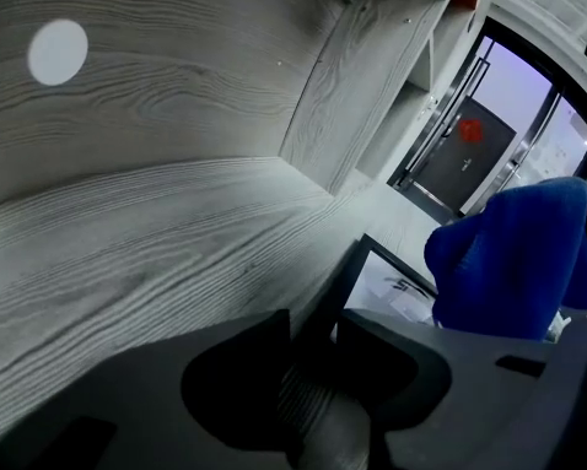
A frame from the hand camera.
### depth from camera for the surface at <199, 238>
Give it in inches. Answer in a sentence.
The range from the camera to the surface at <199, 238> is 5.3 inches.

### camera to the surface at <348, 152> distance pls
Give it in inches. Answer in a sentence.
In camera coordinates, the surface at <348, 152> has a depth of 9.5 inches.

### What's the camera's distance to the surface at <160, 172>? Give it in inches. Answer in a sentence.
The estimated depth of the surface at <160, 172> from the camera is 6.7 inches.

### how far away is the surface at <361, 93> from the camera in this shot
Give it in inches. Answer in a sentence.
The camera is separated from the surface at <361, 93> by 7.8 inches.

